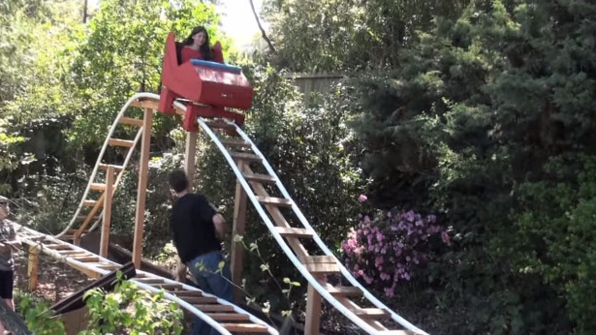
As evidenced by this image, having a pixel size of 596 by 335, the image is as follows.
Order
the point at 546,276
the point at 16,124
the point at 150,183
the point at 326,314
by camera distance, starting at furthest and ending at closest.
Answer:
the point at 16,124
the point at 150,183
the point at 326,314
the point at 546,276

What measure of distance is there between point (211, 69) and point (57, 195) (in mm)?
5088

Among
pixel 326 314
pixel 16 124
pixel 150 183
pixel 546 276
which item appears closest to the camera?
pixel 546 276

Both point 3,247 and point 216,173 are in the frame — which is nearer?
point 3,247

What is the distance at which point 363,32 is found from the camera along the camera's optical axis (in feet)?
32.7

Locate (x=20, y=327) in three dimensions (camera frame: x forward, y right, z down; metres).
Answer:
(3.45, -1.33, 0.76)

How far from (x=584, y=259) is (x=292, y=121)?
3.45 m

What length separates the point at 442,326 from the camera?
20.9 feet

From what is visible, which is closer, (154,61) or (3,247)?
(3,247)

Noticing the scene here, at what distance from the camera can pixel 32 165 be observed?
44.0ft

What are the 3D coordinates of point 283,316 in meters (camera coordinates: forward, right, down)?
(6.68, -0.14, 1.38)

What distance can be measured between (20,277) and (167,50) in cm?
358

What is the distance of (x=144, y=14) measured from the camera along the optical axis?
10578 millimetres

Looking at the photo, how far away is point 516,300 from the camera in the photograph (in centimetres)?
577

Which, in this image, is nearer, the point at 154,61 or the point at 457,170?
the point at 457,170

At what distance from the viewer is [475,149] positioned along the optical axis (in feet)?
20.3

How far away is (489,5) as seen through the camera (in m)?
7.68

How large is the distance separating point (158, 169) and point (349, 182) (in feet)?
9.80

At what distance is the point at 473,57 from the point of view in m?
6.16

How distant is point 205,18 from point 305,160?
13.6ft

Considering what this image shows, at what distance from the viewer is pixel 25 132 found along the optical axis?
13.2m

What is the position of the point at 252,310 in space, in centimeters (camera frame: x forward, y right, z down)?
(704, -45, 139)

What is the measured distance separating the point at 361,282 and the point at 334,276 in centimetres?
38
